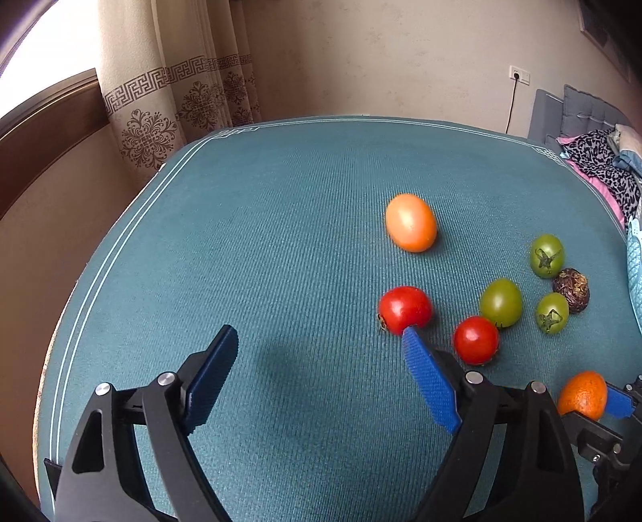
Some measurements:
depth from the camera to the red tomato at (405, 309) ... 12 centimeters
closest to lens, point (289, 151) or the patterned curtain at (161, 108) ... point (289, 151)
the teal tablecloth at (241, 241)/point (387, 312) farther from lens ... the teal tablecloth at (241, 241)
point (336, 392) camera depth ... 11 centimeters
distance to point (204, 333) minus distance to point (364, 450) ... 5 centimeters
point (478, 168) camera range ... 25 centimeters
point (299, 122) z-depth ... 38 centimeters
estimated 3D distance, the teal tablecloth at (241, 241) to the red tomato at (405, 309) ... 13 centimeters
